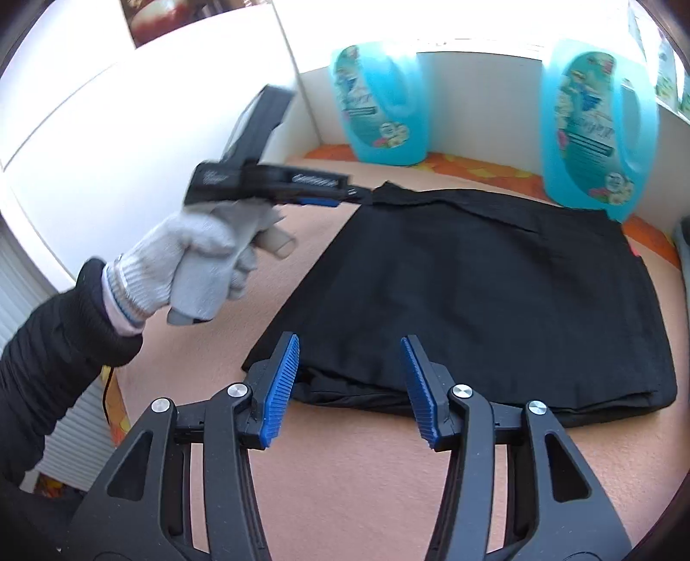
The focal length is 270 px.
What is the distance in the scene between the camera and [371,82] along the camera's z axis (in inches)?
12.79

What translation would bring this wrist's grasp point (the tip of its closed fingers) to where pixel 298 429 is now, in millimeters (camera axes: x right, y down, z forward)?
(-35, 74, 37)

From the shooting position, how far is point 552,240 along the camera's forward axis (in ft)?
0.70

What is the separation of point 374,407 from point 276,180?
0.17 meters

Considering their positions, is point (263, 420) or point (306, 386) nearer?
point (263, 420)

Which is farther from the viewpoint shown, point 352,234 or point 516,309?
point 352,234

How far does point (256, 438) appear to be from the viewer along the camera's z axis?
61mm

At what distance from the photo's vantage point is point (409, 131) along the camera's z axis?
0.37 m

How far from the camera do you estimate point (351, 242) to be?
11.30 inches

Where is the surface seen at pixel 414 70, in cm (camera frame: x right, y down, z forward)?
(10.5, -31.0, 30.5)

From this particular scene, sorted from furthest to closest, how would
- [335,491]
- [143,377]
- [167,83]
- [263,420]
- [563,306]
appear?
[167,83]
[143,377]
[563,306]
[335,491]
[263,420]

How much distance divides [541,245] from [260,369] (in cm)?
27.0

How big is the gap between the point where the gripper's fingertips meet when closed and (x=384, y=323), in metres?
0.09

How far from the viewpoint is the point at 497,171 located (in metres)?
0.35

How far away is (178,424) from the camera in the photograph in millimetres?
60

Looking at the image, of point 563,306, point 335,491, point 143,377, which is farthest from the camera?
point 143,377

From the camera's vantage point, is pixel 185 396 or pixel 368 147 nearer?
pixel 185 396

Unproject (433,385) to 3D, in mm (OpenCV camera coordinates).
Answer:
(29, 36, 79)

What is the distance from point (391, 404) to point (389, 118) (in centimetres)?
38.9

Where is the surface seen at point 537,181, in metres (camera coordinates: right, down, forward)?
(0.296, -0.145, 0.314)

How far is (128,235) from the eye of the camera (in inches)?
14.14

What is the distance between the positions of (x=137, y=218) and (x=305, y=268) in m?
0.35

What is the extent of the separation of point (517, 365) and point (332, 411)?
14.1 centimetres

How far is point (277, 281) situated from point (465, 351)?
201mm

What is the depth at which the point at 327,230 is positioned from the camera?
0.34 meters

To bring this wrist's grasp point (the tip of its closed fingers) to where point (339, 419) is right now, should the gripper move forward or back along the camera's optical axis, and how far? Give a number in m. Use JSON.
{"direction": "forward", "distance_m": 0.039}

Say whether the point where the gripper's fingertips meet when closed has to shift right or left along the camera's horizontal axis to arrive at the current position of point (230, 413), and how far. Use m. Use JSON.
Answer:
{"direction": "left", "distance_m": 0.034}
